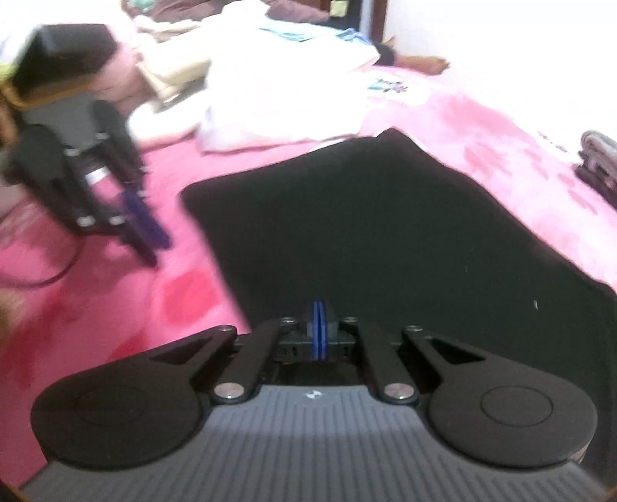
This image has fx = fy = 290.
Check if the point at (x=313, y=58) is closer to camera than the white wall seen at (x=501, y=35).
Yes

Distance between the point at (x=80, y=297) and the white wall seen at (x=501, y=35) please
About 188.0 cm, straight-line.

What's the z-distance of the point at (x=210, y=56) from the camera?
Close to 34.1 cm.

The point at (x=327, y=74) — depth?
Maybe 35.3 cm.

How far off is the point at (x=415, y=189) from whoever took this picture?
26.6 cm, roughly.

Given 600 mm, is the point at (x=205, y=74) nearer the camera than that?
Yes

